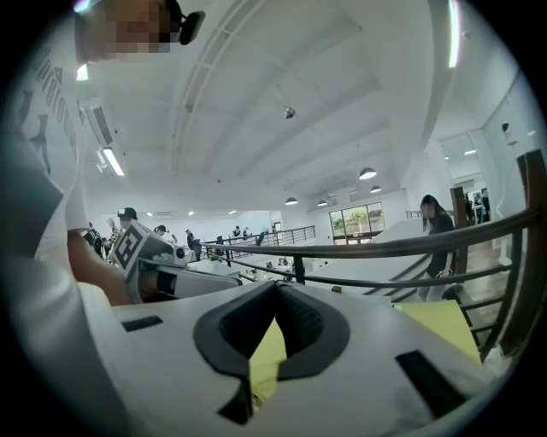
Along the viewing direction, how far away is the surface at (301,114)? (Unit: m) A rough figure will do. The camera is 2.5 m from the surface at (301,114).
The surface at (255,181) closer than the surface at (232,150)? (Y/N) N
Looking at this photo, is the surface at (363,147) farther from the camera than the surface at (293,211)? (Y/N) N
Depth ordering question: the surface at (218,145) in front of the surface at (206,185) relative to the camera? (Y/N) Y
